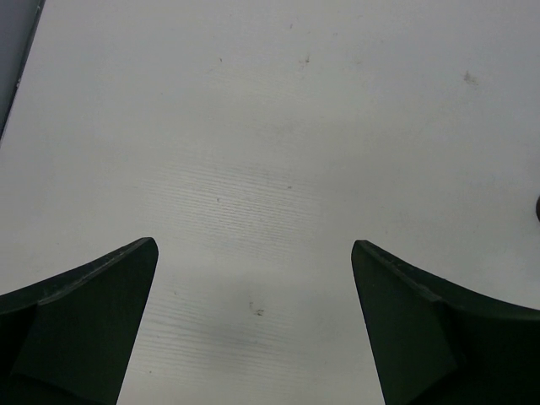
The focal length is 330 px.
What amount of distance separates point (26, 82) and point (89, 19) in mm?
92

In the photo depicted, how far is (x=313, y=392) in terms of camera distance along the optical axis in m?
0.317

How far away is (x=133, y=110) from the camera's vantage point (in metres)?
0.337

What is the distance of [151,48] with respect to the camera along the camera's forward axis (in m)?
0.347

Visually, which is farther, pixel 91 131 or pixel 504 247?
pixel 504 247

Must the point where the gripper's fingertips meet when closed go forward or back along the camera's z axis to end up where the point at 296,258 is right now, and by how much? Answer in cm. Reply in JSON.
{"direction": "forward", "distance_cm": 18.3}

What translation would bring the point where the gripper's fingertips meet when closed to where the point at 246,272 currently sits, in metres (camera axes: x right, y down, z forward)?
(-0.013, 0.046, 0.177)

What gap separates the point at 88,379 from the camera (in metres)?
0.093

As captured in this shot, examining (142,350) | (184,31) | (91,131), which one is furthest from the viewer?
(184,31)

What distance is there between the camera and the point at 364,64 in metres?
0.368

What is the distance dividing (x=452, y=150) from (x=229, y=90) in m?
0.255

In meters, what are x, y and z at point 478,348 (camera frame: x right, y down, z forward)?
(0.040, 0.026, 0.061)

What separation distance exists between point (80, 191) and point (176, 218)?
0.320ft

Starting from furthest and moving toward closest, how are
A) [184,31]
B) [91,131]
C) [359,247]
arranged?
[184,31]
[91,131]
[359,247]

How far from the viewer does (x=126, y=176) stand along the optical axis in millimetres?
328

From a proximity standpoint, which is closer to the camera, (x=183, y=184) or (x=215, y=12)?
(x=183, y=184)

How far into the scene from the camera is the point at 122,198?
0.325m

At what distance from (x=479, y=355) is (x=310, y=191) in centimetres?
28.6

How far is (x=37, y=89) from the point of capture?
331mm

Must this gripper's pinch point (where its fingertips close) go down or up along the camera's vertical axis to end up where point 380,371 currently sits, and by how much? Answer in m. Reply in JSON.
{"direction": "down", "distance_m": 0.041}

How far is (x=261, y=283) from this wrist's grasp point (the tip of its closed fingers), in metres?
0.186

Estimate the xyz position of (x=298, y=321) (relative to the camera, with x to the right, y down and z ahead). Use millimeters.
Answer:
(32, 111, 325)

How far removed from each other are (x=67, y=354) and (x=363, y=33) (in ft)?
1.339

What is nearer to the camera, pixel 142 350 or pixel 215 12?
pixel 142 350

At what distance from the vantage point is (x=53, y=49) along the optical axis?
33.8 cm

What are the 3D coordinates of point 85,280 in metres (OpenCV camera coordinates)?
(-0.051, 0.021, 0.093)

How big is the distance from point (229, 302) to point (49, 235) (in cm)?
18.4
